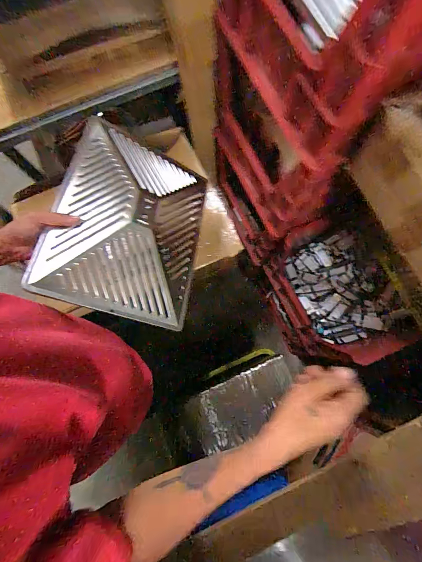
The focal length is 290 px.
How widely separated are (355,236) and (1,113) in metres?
1.198

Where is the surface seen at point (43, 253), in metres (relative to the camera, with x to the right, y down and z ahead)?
(-0.294, -0.048, 0.512)

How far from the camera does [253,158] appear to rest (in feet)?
3.253

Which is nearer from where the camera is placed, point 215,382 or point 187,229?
point 187,229

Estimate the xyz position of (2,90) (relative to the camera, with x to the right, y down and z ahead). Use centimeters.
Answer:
(-62.1, -56.8, 86.7)

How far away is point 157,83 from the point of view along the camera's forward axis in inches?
34.03

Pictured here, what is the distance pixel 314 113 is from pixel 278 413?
777mm

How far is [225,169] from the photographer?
42.55 inches

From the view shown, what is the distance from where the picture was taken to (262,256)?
1.172m

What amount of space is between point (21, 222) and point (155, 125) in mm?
674

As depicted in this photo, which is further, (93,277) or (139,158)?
(139,158)

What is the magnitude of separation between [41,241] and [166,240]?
0.232 m

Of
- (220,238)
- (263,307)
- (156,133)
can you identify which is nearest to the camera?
(220,238)

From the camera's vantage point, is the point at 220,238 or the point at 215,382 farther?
the point at 215,382

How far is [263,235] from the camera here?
114.2cm

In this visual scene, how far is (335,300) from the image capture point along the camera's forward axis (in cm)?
102.7

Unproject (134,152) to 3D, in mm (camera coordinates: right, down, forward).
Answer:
(-169, -287, 649)

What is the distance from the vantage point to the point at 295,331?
1128 millimetres

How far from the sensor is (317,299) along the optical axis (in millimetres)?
1049

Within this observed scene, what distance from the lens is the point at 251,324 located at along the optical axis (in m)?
1.226

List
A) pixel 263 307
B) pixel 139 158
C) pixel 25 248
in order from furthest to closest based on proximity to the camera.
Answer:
pixel 263 307, pixel 139 158, pixel 25 248

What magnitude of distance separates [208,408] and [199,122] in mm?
996

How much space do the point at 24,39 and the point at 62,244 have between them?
606mm
